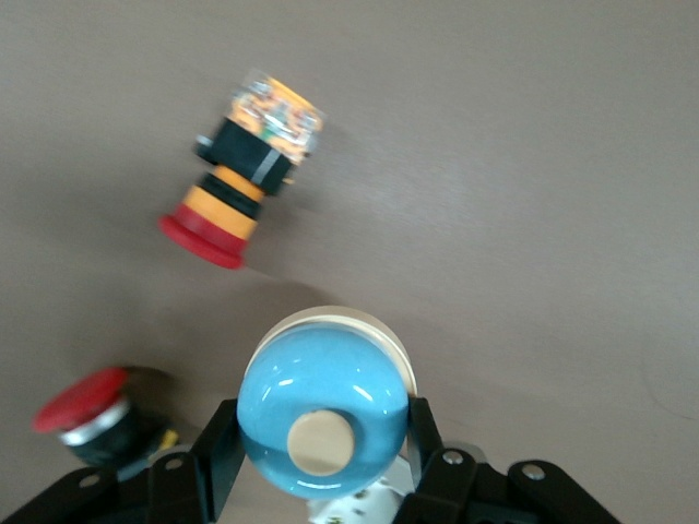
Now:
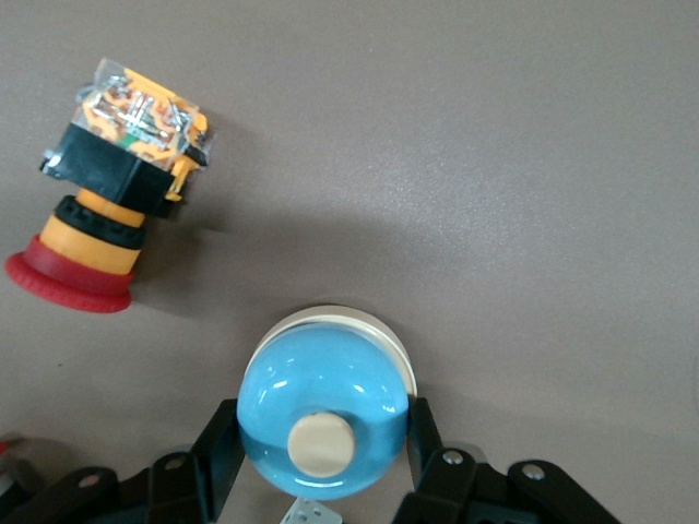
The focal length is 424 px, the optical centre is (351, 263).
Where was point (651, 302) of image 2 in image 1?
[623, 292]
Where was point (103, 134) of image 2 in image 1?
[247, 127]
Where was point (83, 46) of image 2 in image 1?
[214, 46]
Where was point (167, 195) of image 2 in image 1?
[284, 179]
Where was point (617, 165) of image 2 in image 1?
[612, 187]
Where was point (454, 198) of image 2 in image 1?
[493, 201]
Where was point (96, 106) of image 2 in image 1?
[244, 105]
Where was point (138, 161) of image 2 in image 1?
[272, 150]
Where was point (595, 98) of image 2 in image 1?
[603, 136]
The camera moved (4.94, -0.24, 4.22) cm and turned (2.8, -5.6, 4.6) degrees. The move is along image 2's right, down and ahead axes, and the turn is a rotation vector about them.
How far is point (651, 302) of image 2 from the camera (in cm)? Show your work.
In image 1: (623, 292)
Lens distortion: small
Corrected for the turn = (623, 292) rotated by (-2.8, 5.6, -4.6) degrees = (689, 290)
Parallax in x = 689 − 651 = 38 px
Pixels from centre = 689 − 351 = 338 px
Depth = (focal length × move right − pixels from centre × move ahead) / parallax = (424 × 4.94 − 338 × 4.22) / 38 = (2094.56 − 1426.36) / 38 = 668.2 / 38 = 17.6 cm
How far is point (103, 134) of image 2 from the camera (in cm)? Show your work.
In image 1: (247, 127)
Lens distortion: small
Corrected for the turn = (247, 127) rotated by (-2.8, 5.6, -4.6) degrees = (282, 159)
Parallax in x = 282 − 103 = 179 px
Pixels from centre = 282 − 351 = -69 px
Depth = (focal length × move right − pixels from centre × move ahead) / parallax = (424 × 4.94 − (-69) × 4.22) / 179 = (2094.56 − (-291.18)) / 179 = 2385.74 / 179 = 13.3 cm
